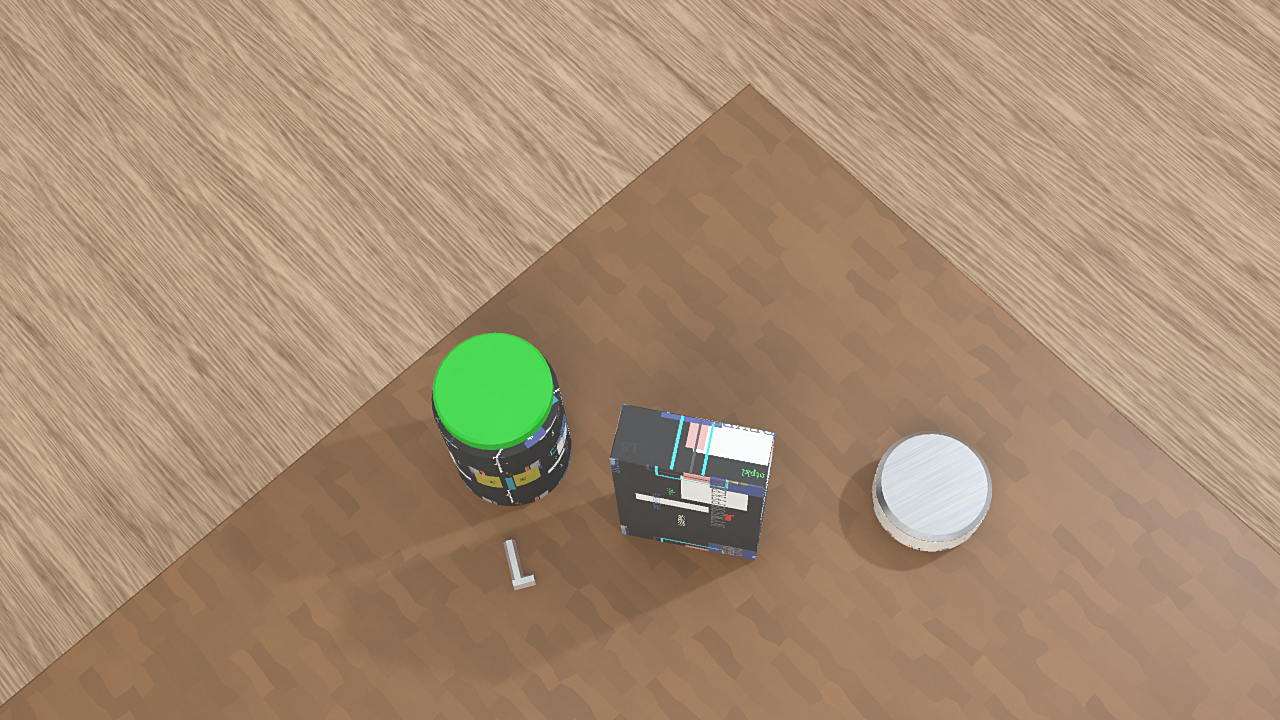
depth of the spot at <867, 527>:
117.2 centimetres.
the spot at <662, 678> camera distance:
113.5 centimetres.
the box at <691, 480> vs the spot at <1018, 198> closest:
The box at <691, 480>.
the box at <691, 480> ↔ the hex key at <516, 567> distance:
20.4 centimetres.
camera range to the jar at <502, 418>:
106.7 centimetres.
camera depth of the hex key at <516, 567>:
116.2 centimetres.
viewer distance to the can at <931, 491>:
114.5 centimetres.
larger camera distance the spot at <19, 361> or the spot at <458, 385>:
The spot at <19, 361>.
